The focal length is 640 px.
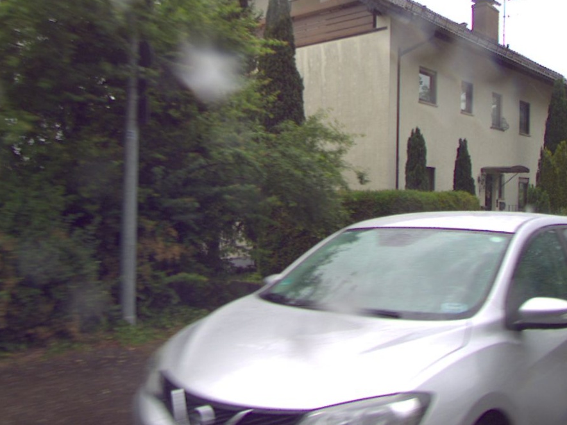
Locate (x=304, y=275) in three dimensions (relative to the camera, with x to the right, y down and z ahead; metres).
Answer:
(0.13, 0.40, 4.28)

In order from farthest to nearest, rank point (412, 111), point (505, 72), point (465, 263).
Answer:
point (505, 72)
point (412, 111)
point (465, 263)

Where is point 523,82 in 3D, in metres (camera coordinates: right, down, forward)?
(9.01, -4.79, 26.07)

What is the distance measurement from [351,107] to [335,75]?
1.08m

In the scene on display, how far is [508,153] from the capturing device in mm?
24997

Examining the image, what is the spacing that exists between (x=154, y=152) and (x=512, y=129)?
20576 millimetres

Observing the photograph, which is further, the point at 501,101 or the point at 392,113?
the point at 501,101

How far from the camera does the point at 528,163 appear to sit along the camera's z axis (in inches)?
929

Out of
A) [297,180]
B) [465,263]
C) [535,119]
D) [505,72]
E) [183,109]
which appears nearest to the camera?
[465,263]

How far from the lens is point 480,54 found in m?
22.8

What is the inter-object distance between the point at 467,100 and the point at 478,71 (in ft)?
3.64

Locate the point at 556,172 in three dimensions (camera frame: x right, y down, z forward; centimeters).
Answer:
(769, -112, 1973)

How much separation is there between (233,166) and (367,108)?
1084cm

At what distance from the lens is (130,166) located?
25.8 feet

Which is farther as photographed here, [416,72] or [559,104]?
[559,104]

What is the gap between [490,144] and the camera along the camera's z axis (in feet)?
77.7

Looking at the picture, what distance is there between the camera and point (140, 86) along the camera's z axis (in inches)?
307

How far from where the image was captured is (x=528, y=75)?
2637cm

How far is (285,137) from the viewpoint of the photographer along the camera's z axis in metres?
9.31

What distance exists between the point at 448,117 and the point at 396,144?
3.58 meters

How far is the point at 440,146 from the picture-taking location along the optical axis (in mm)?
20571

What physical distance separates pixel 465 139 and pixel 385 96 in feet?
10.7

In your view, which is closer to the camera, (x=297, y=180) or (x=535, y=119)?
(x=297, y=180)
